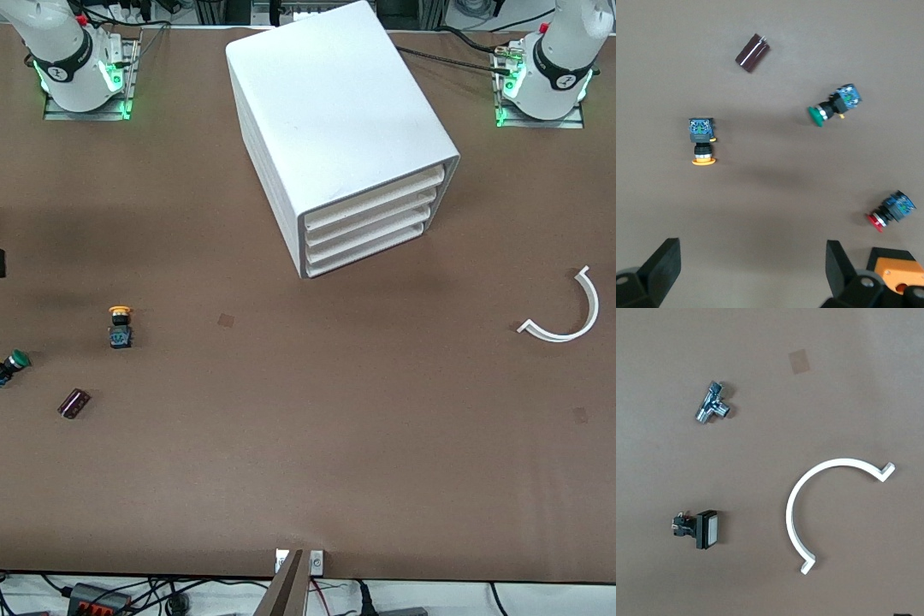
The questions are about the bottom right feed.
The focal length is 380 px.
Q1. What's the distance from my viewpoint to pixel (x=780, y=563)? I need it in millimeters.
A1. 554 millimetres.

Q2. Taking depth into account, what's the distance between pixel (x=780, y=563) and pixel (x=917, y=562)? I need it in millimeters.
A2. 200 millimetres.

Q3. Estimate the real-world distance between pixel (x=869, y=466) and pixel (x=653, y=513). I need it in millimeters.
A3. 322 millimetres.

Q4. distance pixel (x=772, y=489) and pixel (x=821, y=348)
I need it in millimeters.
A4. 207 millimetres.

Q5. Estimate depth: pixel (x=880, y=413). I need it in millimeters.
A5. 515 millimetres.

